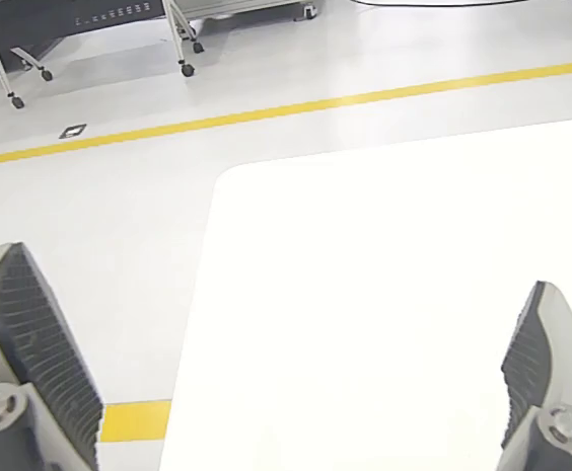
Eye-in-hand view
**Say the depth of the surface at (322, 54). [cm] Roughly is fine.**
264

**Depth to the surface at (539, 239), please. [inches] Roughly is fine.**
15

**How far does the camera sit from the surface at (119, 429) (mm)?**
1140

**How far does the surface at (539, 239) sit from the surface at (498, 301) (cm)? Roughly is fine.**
7

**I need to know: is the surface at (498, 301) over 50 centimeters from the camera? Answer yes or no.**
No

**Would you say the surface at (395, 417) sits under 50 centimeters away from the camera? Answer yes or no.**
Yes

